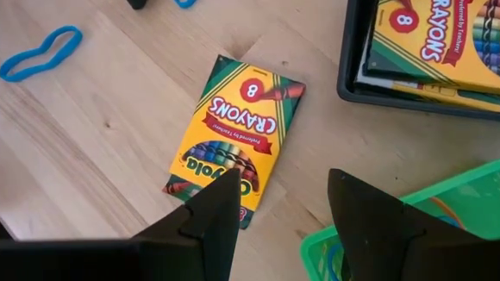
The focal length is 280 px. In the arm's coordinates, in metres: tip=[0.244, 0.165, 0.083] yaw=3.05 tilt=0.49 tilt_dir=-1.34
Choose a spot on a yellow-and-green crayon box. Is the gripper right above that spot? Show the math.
Yellow-and-green crayon box: at (237, 139)
Where the gripper would land: (298, 171)
Gap right in the image ≈ -0.043 m
Gap up in the image ≈ 0.023 m
Image right, in the arm's axes = (cos(yaw), sin(yaw)) = (cos(3.05), sin(3.05)) = (-0.996, 0.091)
Image up, in the arm's axes = (-sin(yaw), cos(yaw)) = (-0.091, -0.996)
Move = gap right * image right + gap up * image up = -0.043 * (-0.996, 0.091) + 0.023 * (-0.091, -0.996) = (0.041, -0.027) m
New position = tip + move = (0.244, 0.165) + (0.041, -0.027) = (0.285, 0.138) m
Distance to move = sqrt(0.041^2 + (-0.027)^2) = 0.049 m
Lined up (within 0.02 m)? 0.049 >= 0.02, so no
